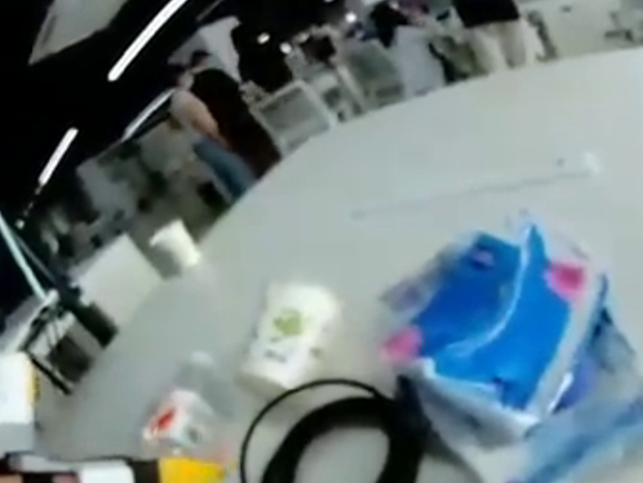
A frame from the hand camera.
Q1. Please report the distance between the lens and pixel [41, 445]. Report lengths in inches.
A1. 19.0 in

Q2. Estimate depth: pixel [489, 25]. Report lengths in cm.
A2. 212.0 cm

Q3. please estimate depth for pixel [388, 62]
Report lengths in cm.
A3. 268.5 cm

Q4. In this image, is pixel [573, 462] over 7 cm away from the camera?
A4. yep

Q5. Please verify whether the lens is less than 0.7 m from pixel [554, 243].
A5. yep

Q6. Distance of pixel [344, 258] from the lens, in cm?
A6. 44.4 cm

